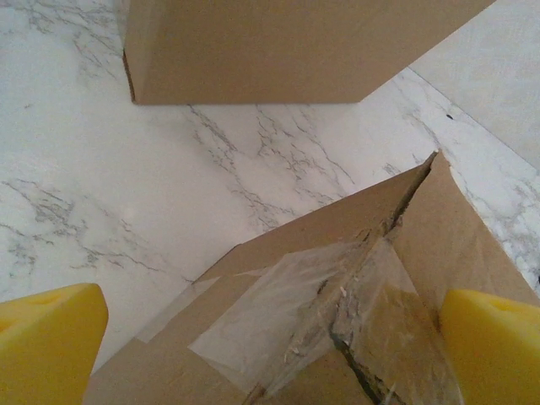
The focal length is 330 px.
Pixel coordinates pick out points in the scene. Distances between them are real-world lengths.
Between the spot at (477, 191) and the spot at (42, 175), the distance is 45.5 cm.
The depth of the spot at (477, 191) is 41.3 cm.
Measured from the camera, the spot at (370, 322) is 7.5 cm away.
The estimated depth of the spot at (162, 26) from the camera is 16.9 cm.
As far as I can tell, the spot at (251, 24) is 18.4 cm from the camera.
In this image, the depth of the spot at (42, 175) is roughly 19.6 cm.
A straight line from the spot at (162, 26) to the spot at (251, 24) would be 4.9 cm long.
